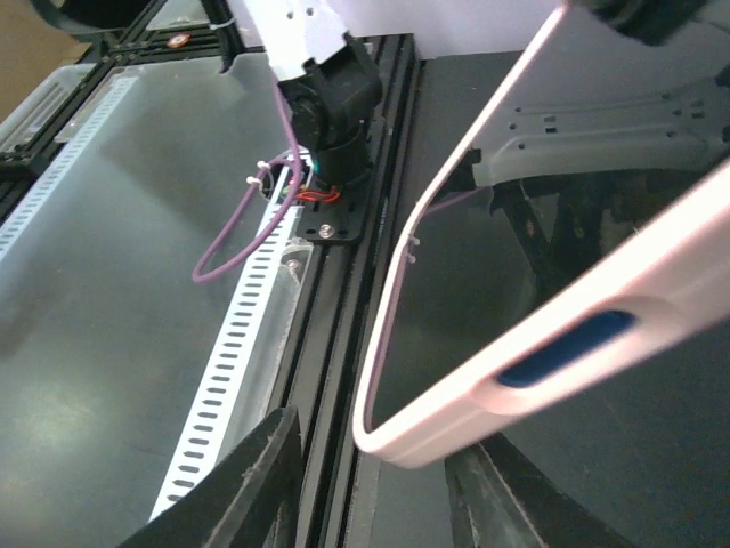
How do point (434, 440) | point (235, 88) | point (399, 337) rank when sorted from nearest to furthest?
point (434, 440) < point (399, 337) < point (235, 88)

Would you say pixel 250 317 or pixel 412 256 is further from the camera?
pixel 250 317

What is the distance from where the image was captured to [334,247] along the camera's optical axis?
46.4 centimetres

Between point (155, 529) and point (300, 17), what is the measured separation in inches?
15.24

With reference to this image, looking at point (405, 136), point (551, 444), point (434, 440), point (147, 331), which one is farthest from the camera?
point (405, 136)

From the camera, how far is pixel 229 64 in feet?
2.379

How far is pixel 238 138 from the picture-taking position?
23.79 inches

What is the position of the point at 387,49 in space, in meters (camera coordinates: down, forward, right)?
(-0.339, 0.668, 0.040)

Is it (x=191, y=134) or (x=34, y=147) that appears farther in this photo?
(x=34, y=147)

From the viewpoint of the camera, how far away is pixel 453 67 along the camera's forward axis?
615 mm

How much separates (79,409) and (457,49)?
687mm

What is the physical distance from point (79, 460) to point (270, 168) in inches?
14.21

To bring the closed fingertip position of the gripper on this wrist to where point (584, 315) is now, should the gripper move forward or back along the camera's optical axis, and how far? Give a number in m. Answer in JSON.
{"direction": "back", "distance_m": 0.050}

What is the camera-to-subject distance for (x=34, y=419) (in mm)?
412

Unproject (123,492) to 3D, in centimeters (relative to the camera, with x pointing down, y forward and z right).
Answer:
(17.6, 35.8, -19.2)

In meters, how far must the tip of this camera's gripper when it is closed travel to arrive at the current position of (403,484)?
0.260

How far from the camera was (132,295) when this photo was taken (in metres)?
0.479

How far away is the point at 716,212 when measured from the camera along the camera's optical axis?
36 mm

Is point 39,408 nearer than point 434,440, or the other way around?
point 434,440

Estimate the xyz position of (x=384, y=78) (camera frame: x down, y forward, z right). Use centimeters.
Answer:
(-27.6, 62.3, 3.4)

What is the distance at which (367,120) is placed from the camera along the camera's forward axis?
0.492 metres

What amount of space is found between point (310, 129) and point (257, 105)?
10.79 inches

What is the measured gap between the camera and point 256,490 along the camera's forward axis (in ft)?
0.205

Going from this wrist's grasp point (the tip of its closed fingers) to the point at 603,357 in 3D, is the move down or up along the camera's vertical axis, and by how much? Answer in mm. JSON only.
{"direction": "up", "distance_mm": 24}

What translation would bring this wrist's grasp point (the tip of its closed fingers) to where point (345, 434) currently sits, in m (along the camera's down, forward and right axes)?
(0.093, 0.258, -0.015)

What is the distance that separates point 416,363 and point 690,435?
12.83 inches

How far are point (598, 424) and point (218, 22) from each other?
29.28 inches
